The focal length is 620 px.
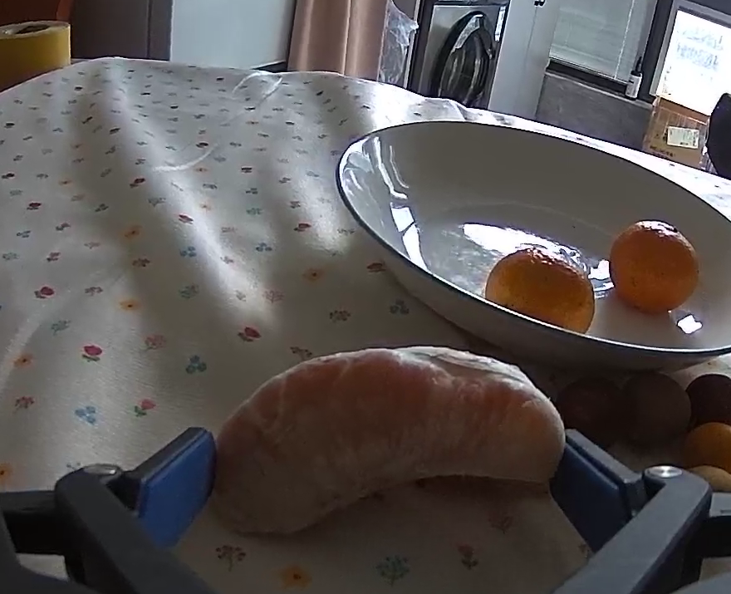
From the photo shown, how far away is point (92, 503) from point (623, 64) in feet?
9.722

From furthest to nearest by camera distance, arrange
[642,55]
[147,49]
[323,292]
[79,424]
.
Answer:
[642,55], [147,49], [323,292], [79,424]

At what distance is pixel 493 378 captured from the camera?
138 millimetres

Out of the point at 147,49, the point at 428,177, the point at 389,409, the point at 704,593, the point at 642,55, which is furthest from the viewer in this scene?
the point at 642,55

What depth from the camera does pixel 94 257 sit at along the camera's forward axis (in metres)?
0.242

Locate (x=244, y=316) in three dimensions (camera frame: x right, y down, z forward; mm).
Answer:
(-43, 7, 220)

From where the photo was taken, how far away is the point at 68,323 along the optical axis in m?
0.206

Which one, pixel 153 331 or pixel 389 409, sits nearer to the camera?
pixel 389 409

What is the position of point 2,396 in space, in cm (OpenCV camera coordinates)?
(-11.7, 3.2, 17.2)

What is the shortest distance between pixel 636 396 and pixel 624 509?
0.334ft

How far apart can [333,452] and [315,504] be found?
17 millimetres

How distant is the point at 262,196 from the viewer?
1.026 feet

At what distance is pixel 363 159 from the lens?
281mm

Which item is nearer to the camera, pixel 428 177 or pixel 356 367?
pixel 356 367

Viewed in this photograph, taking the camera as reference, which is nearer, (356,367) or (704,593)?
(704,593)

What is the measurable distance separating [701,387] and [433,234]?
0.141 meters

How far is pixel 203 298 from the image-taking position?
222 millimetres

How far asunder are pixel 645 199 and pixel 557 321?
15.9 centimetres

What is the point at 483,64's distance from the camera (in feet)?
6.498

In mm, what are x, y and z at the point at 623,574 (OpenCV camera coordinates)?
(32, 35, 67)

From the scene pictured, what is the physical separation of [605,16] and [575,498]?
2.939 m

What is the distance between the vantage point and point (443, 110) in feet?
1.602

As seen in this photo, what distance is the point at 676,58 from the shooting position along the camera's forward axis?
2.406m
